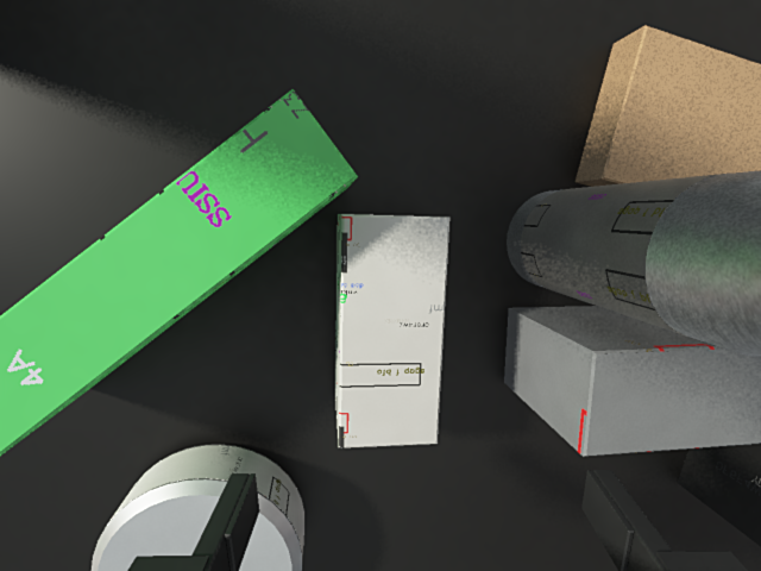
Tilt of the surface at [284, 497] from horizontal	90°
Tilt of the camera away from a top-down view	12°
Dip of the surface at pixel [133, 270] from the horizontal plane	0°
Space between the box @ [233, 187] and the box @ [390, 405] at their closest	6 millimetres
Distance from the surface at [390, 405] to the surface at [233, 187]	94 millimetres
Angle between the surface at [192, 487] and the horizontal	46°
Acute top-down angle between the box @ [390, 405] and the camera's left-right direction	88°
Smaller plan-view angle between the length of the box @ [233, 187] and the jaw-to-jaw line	37°
